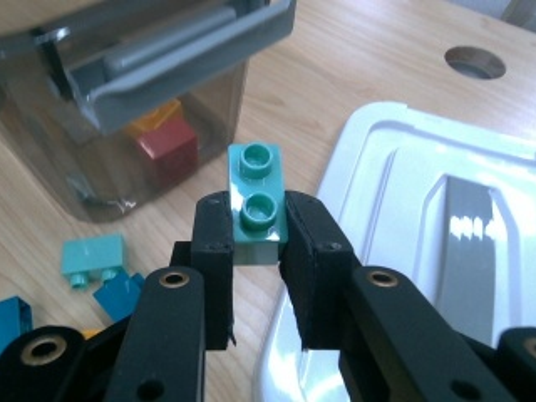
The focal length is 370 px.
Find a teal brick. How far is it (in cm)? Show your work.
Location: (92, 255)
Endpoints: (63, 266), (124, 258)
Apparent size = sqrt((124 - 63)**2 + (266 - 258)**2) = 62 px
Physical size ~ 3.2 cm
Distance = focal length * physical size / apparent size = 370 * 3.2 / 62 = 19.1 cm
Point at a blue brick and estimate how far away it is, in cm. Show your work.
Location: (255, 185)
Endpoints: (253, 143), (261, 263)
Apparent size = sqrt((261 - 253)**2 + (263 - 143)**2) = 120 px
Physical size ~ 3.6 cm
Distance = focal length * physical size / apparent size = 370 * 3.6 / 120 = 11.1 cm
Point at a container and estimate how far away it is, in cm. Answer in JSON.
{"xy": [129, 57], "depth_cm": 12.7}
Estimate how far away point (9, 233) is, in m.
0.216
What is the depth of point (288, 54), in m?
0.321
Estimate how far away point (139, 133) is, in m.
0.172
